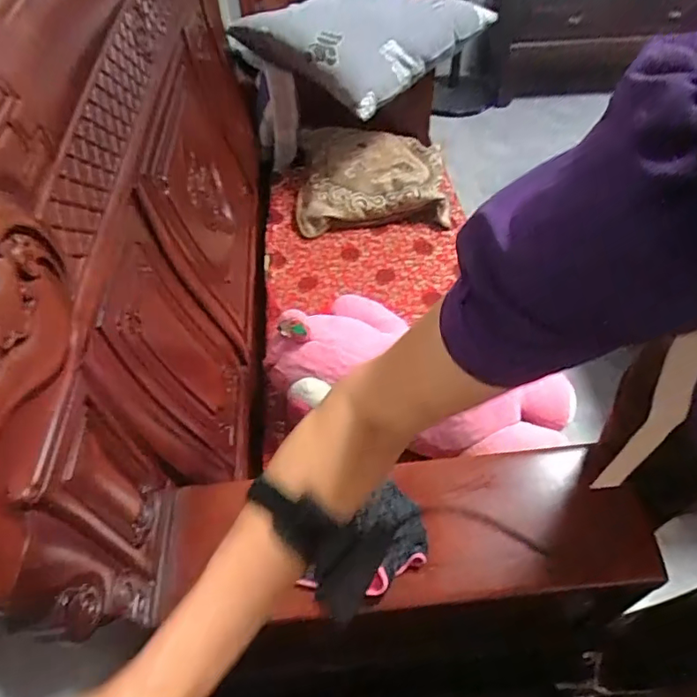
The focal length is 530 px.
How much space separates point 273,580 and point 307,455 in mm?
83

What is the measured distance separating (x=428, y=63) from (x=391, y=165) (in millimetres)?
261

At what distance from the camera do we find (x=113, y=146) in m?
0.650

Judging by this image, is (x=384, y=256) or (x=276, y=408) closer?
(x=276, y=408)

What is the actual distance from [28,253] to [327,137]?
1185mm

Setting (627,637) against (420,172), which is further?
(420,172)

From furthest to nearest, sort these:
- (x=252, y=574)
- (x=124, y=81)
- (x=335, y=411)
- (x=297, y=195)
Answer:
1. (x=297, y=195)
2. (x=124, y=81)
3. (x=335, y=411)
4. (x=252, y=574)

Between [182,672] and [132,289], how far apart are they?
498 mm

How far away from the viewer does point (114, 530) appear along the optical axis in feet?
1.726

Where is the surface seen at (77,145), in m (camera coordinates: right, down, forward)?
(-0.287, -0.215, 0.558)

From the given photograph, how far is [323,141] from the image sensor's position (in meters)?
1.457

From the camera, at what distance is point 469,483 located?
2.188 feet

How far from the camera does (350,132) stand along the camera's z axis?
4.931ft

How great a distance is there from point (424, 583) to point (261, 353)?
66.7 cm

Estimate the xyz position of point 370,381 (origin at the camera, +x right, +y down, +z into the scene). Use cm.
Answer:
(1.6, 2.3, 37.0)

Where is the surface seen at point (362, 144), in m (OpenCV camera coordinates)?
(0.038, -0.568, 1.466)

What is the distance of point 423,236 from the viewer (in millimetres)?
1337

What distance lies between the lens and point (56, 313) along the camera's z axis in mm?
459

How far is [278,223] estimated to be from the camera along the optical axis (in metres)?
1.410

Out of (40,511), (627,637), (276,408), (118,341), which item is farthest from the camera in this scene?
(276,408)

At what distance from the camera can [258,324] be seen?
116.4 centimetres

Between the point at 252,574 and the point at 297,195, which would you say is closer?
the point at 252,574

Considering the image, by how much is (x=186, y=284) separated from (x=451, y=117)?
1.970 metres
